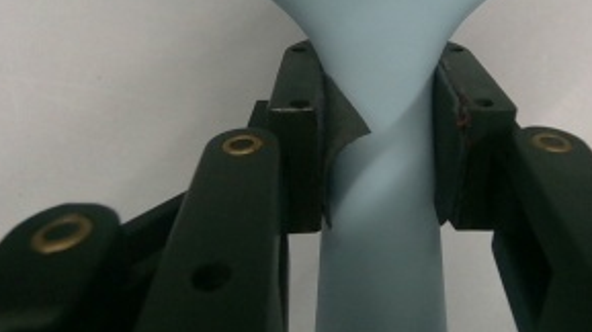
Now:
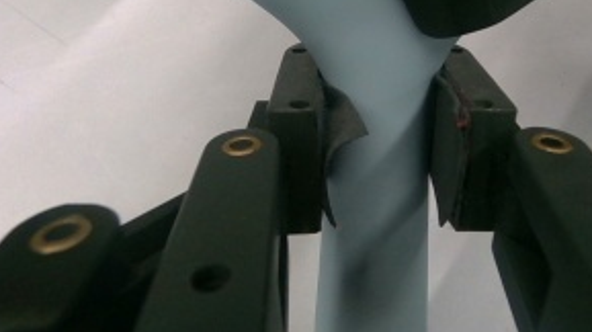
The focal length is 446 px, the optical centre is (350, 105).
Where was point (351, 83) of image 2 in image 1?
moved
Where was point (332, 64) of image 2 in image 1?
moved
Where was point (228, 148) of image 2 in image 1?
on the gripper
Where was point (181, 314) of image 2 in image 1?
on the gripper
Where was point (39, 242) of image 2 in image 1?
on the gripper
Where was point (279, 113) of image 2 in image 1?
on the gripper
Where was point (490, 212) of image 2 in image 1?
on the gripper
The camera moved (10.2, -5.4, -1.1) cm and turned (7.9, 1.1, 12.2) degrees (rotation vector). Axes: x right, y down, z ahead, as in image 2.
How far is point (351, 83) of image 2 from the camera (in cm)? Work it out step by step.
In image 1: it moved, so can't triangulate
Estimated depth ≈ 9.1 cm
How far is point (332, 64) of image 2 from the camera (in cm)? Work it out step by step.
In image 1: it moved, so can't triangulate
Estimated depth ≈ 9.0 cm
